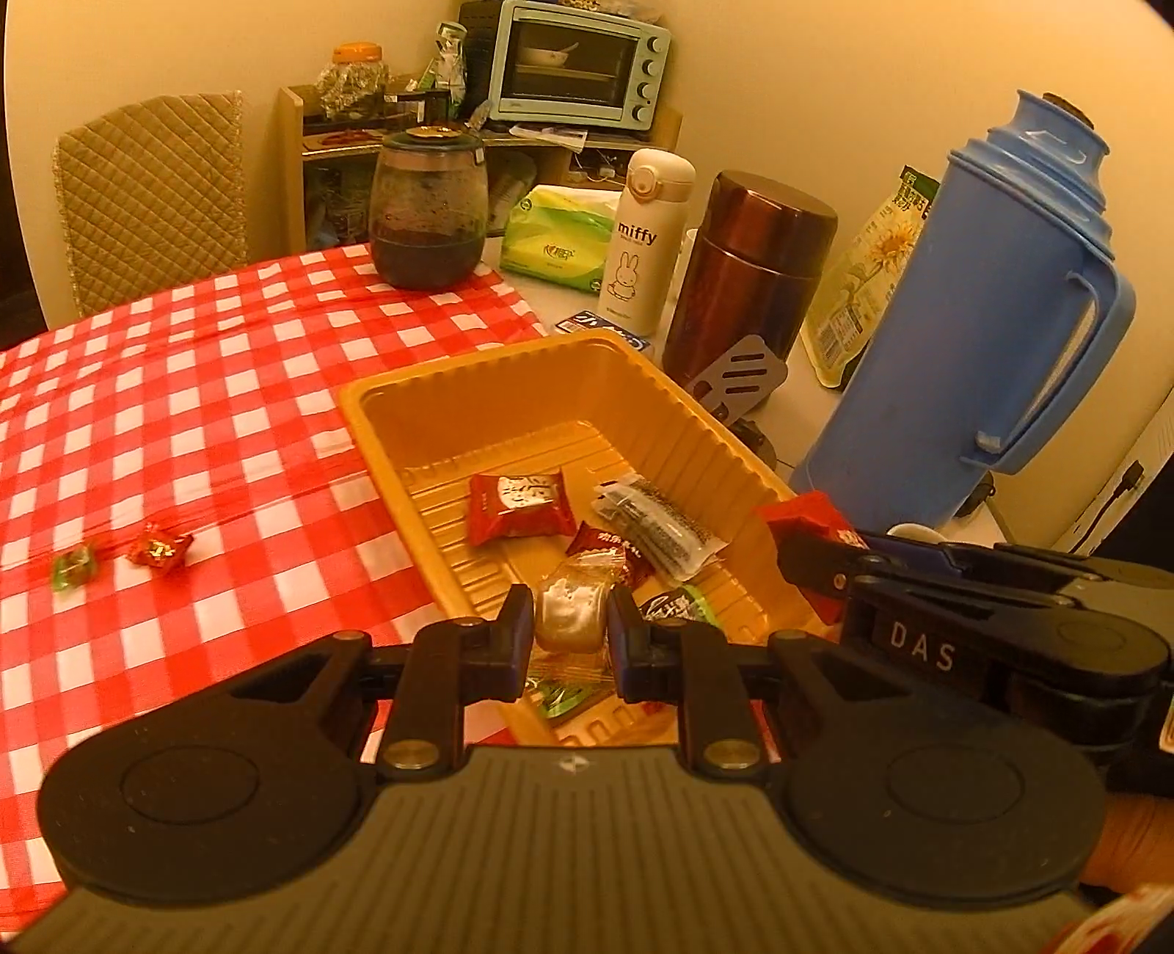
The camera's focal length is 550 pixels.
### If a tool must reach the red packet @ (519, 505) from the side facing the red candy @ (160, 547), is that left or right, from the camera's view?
Left

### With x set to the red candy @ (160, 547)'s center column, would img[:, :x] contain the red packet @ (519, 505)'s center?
No

